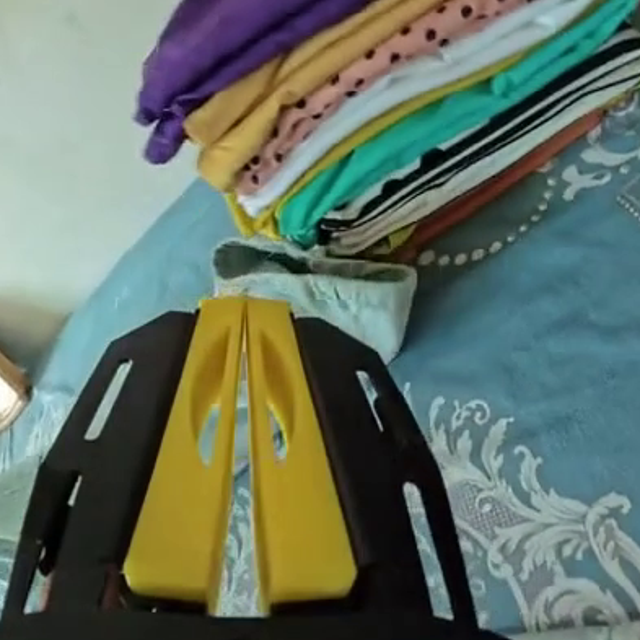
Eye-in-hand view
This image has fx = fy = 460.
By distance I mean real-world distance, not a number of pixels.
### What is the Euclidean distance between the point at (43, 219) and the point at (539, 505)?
95.5 centimeters

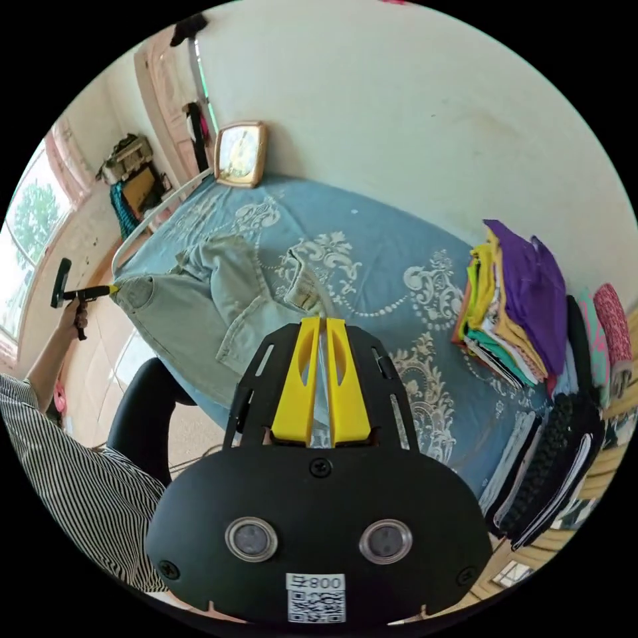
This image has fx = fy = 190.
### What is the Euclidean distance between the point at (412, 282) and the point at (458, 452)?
50.2 centimeters

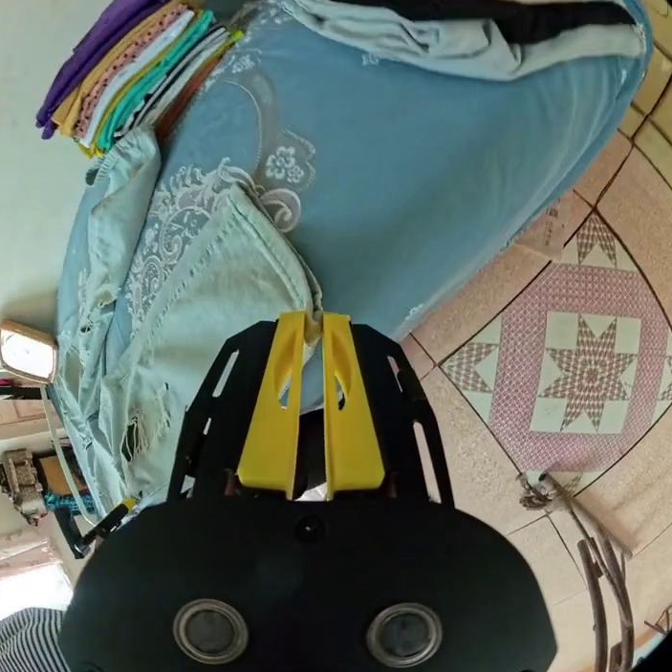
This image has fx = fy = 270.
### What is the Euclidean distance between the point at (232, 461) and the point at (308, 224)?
21.1 centimeters

